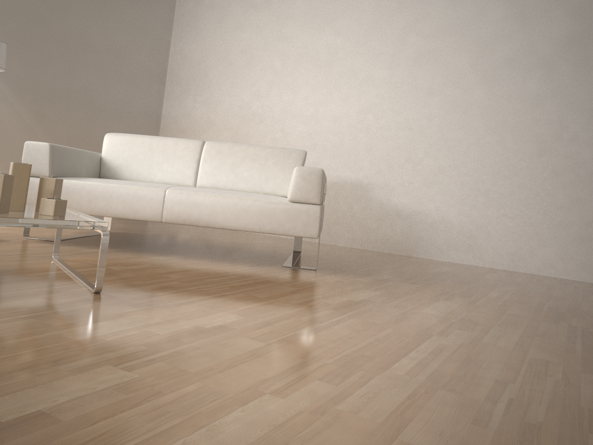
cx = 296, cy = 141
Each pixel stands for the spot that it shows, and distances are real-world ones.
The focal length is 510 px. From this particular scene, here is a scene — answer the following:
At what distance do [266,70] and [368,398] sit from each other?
4.42 meters

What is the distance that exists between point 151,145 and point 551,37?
3.16 meters

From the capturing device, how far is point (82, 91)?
498cm

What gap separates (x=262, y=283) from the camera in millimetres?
2324

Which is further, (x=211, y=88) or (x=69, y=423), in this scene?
(x=211, y=88)

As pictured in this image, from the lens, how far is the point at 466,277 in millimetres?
3245

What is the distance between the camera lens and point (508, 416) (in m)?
1.05

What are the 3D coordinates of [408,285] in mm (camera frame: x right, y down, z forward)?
(592, 760, 2678)

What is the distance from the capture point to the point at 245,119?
5317 mm

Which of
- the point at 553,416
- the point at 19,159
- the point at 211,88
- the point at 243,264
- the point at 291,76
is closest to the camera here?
the point at 553,416

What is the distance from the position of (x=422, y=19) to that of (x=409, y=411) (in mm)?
3955

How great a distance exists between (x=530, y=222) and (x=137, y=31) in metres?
4.31

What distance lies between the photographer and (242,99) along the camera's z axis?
5.37m

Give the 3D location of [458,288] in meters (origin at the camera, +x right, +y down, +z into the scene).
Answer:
(0.87, 0.79, 2.73)

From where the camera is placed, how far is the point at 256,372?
45.8 inches

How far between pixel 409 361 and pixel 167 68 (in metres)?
5.16

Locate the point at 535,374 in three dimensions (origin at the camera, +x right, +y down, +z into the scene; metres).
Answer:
(0.64, 0.62, 1.35)

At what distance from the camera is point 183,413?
3.02 ft

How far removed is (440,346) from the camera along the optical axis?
1544mm

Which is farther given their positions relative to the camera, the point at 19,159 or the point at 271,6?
the point at 271,6

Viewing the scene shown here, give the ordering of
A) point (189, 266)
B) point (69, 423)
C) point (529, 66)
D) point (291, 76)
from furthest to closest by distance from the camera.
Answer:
point (291, 76) > point (529, 66) > point (189, 266) > point (69, 423)

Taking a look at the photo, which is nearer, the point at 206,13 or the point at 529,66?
the point at 529,66

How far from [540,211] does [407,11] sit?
6.73ft
